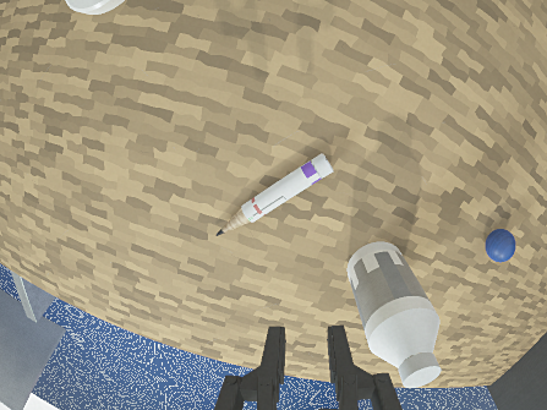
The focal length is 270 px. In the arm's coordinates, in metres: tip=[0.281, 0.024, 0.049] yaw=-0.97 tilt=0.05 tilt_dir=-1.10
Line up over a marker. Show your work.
Marker: pixel (279, 192)
Spot straight below the gripper: (297, 222)
Gap right in the image ≈ -0.014 m
Gap up in the image ≈ 0.038 m
Image right, in the arm's axes = (cos(yaw), sin(yaw)) = (cos(-0.97), sin(-0.97)) = (0.565, -0.825)
Image up, in the arm's axes = (-sin(yaw), cos(yaw)) = (0.825, 0.565)
Move = gap right × image right + gap up × image up = -0.014 × (0.565, -0.825) + 0.038 × (0.825, 0.565) = (0.023, 0.033) m
New position = tip + move = (0.281, 0.024) + (0.023, 0.033) = (0.304, 0.057) m
Length of the move = √(0.023² + 0.033²) = 0.040 m
Lined up already (within 0.02 m)? 0.040 ≥ 0.02, so no
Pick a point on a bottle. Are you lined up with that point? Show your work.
Bottle: pixel (395, 312)
Spot straight below the gripper: (297, 222)
Gap right in the image ≈ 0.070 m
Gap up in the image ≈ -0.029 m
Image right, in the arm's axes = (cos(yaw), sin(yaw)) = (cos(-0.97), sin(-0.97)) = (0.565, -0.825)
Image up, in the arm's axes = (-sin(yaw), cos(yaw)) = (0.825, 0.565)
Move = gap right × image right + gap up × image up = 0.070 × (0.565, -0.825) + (-0.029) × (0.825, 0.565) = (0.016, -0.074) m
New position = tip + move = (0.281, 0.024) + (0.016, -0.074) = (0.297, -0.050) m
Length of the move = √(0.016² + (-0.074)²) = 0.076 m
Lined up (within 0.02 m)? 0.076 ≥ 0.02, so no
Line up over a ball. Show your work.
Ball: pixel (501, 245)
Spot straight below the gripper: (297, 222)
Gap right in the image ≈ 0.224 m
Gap up in the image ≈ -0.018 m
Image right, in the arm's axes = (cos(yaw), sin(yaw)) = (cos(-0.97), sin(-0.97)) = (0.565, -0.825)
Image up, in the arm's axes = (-sin(yaw), cos(yaw)) = (0.825, 0.565)
Move = gap right × image right + gap up × image up = 0.224 × (0.565, -0.825) + (-0.018) × (0.825, 0.565) = (0.112, -0.195) m
New position = tip + move = (0.281, 0.024) + (0.112, -0.195) = (0.393, -0.171) m
Length of the move = √(0.112² + (-0.195)²) = 0.225 m
Lined up already (within 0.02 m)? 0.225 ≥ 0.02, so no
